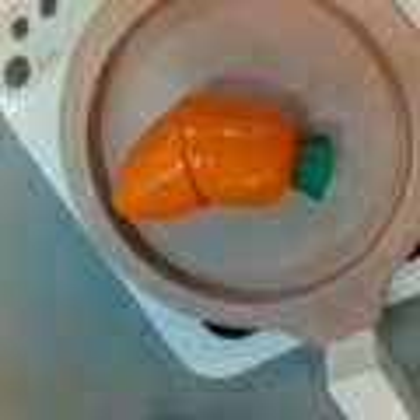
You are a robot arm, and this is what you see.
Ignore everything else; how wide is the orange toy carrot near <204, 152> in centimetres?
3.2 cm
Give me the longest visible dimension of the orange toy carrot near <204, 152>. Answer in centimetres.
6.6 cm
